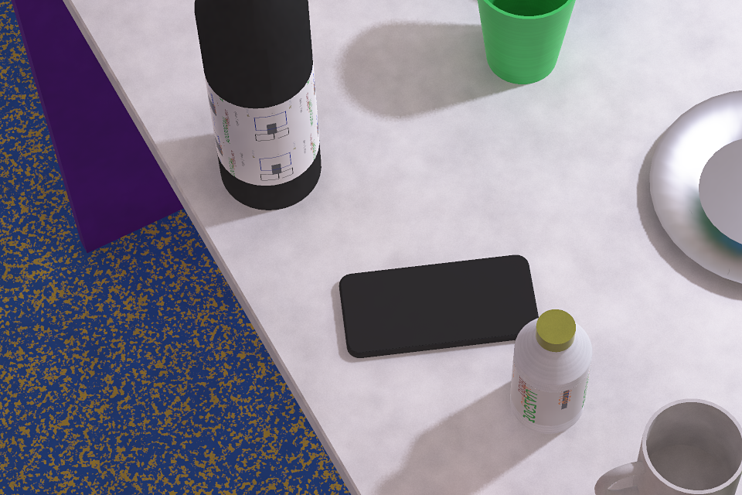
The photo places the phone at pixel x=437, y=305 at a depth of 1.68 m.
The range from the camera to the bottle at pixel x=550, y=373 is 1.54 m.
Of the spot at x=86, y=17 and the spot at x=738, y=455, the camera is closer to the spot at x=738, y=455.
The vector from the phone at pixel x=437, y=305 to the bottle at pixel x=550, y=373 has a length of 0.16 m.
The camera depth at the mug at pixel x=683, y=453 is 1.61 m.
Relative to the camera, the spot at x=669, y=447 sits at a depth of 1.61 m.
